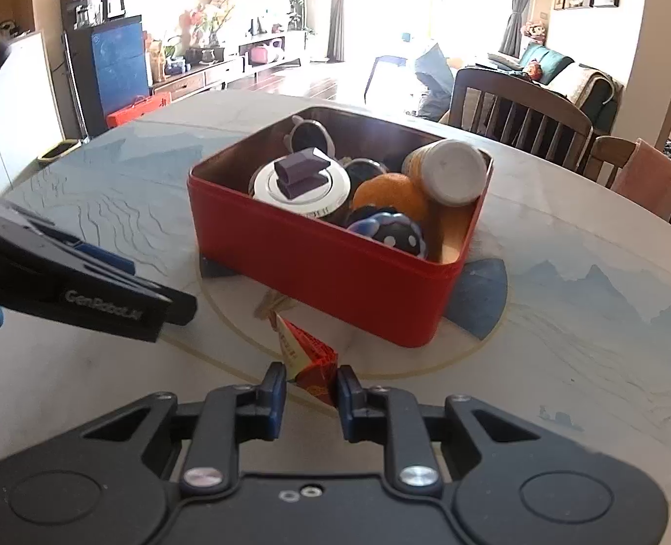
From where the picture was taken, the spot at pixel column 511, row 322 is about 23 cm away.
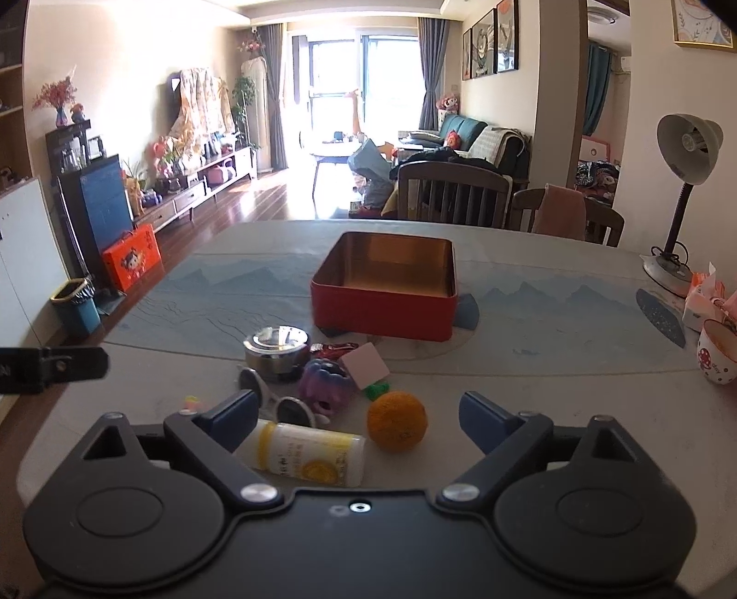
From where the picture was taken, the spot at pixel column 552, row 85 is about 151 cm away.
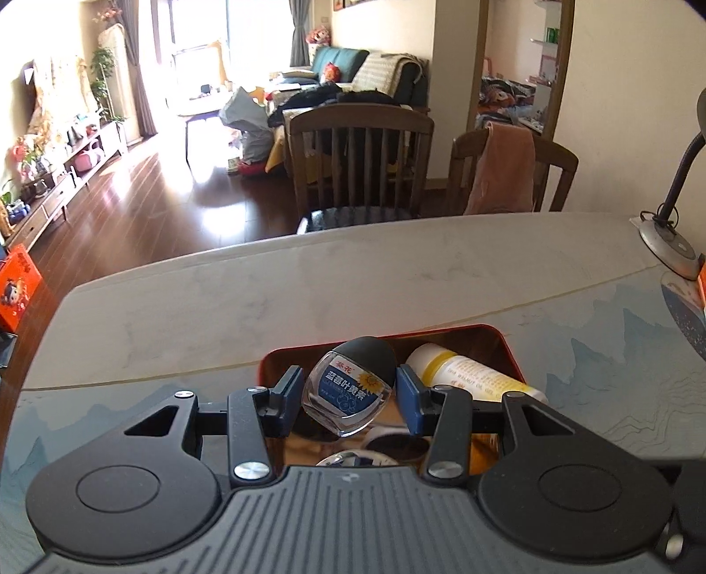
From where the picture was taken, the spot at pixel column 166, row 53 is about 298 cm away.
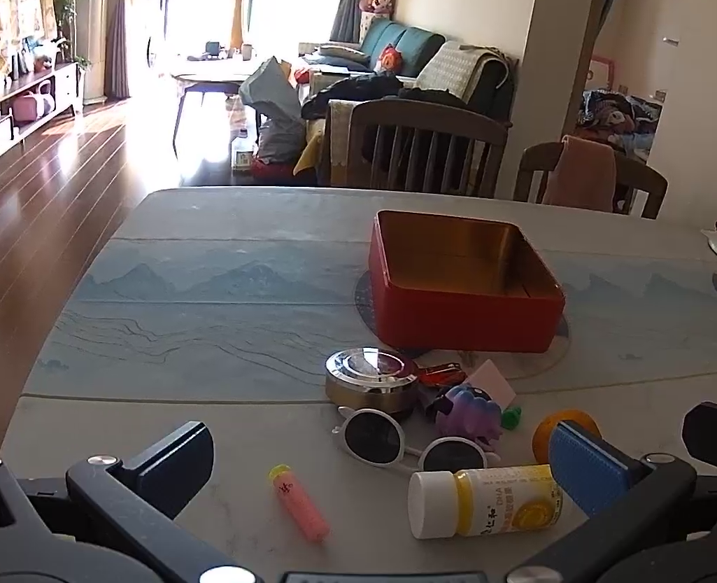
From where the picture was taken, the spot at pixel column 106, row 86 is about 427 cm away.
